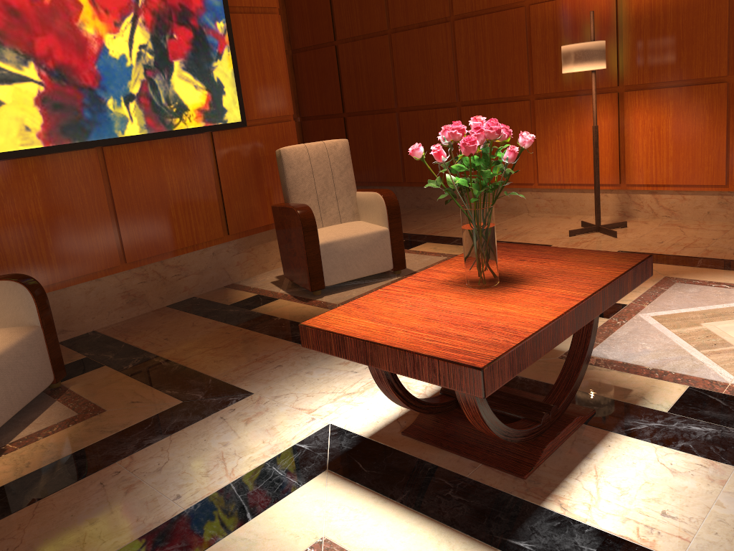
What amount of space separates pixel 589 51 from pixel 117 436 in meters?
3.81

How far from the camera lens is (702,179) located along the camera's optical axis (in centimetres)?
488

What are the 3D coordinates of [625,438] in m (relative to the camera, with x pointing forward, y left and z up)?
(2.19, -0.89, -0.65)

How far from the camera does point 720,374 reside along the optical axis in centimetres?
255

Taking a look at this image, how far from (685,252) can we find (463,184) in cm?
280

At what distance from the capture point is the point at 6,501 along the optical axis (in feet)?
7.36

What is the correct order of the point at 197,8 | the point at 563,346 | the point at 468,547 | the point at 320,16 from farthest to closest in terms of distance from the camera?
the point at 320,16 > the point at 197,8 > the point at 563,346 > the point at 468,547

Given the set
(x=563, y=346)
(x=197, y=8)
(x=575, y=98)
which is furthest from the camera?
(x=575, y=98)

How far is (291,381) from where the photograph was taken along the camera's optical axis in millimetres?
2950

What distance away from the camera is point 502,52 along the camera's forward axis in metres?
5.77

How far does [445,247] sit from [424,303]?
2.99m

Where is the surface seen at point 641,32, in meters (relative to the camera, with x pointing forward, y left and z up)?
(4.93, -2.13, 1.69)

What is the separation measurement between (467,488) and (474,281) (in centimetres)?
69

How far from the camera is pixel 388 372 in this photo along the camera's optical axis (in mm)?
2124

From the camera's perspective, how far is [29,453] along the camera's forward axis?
2.57m

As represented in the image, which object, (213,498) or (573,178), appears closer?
(213,498)

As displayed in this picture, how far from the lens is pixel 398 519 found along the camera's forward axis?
1.91 m

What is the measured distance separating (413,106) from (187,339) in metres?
3.91

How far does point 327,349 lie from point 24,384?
5.49 ft

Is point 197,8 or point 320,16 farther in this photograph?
point 320,16

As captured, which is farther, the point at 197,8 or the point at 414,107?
the point at 414,107

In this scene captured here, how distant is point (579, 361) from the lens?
7.85 feet

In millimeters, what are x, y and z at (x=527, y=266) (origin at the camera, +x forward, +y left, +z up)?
(2448, -617, -63)
